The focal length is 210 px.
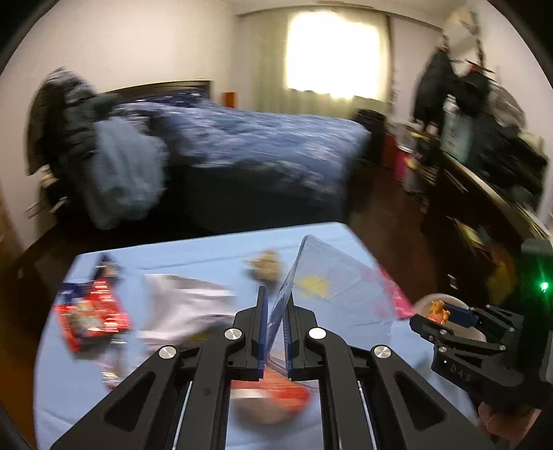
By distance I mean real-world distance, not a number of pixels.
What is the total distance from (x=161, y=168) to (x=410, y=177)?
2.144m

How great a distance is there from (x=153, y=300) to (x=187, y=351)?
0.166 metres

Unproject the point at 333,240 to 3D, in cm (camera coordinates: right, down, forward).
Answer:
(11.1, 0.4, 37.8)

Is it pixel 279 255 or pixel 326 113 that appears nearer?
pixel 279 255

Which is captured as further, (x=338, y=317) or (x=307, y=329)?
(x=338, y=317)

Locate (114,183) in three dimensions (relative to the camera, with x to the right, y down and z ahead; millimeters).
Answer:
(-453, -156, 471)

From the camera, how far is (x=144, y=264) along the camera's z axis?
1.012 feet

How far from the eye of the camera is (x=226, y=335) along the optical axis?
0.075 meters

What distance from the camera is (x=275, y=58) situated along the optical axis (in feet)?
7.771

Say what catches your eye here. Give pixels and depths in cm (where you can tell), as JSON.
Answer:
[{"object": "clear plastic bag", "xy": [332, 277]}, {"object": "chair", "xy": [121, 166], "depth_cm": 48.5}, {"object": "blue quilt", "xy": [259, 138], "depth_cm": 73.2}, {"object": "red snack packet", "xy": [90, 312]}]

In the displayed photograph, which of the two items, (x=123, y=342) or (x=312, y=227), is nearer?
(x=123, y=342)

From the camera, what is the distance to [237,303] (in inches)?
10.41

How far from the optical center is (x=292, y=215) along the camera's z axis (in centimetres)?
63.4

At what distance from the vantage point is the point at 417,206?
64.59 inches

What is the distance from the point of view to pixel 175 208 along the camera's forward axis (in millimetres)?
818

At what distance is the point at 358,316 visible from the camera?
0.563 feet

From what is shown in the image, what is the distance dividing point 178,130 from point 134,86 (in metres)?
1.805

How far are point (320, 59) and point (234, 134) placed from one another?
263.6cm
